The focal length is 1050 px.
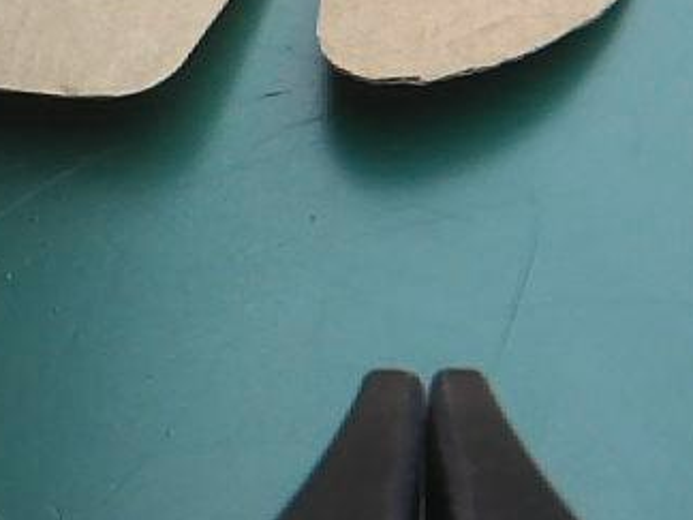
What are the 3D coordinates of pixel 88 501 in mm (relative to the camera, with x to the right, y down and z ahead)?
(-52, 49, 225)

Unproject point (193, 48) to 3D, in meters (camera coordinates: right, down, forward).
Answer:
(-0.036, -0.050, 0.251)

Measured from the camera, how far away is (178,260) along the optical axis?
247 millimetres

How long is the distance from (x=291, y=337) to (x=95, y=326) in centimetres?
4.4

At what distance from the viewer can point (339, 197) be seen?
253 millimetres

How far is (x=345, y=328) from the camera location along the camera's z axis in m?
0.24

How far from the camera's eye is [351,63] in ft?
0.82

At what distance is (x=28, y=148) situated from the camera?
0.855 ft

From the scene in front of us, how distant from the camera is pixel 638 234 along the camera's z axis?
0.810 ft

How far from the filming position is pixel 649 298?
240 mm

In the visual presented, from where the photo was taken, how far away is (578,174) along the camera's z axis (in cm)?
25.4

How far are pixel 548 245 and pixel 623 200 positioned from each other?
0.02m

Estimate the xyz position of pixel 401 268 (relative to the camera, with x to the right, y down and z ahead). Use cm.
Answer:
(1.3, 0.2, 24.5)

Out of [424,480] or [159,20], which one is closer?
[424,480]

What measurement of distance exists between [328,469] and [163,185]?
169mm

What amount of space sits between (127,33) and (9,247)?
57 millimetres

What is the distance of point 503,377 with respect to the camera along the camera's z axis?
9.19 inches

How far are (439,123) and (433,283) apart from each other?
0.143 ft

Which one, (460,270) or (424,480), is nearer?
(424,480)

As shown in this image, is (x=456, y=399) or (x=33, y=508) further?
(x=33, y=508)
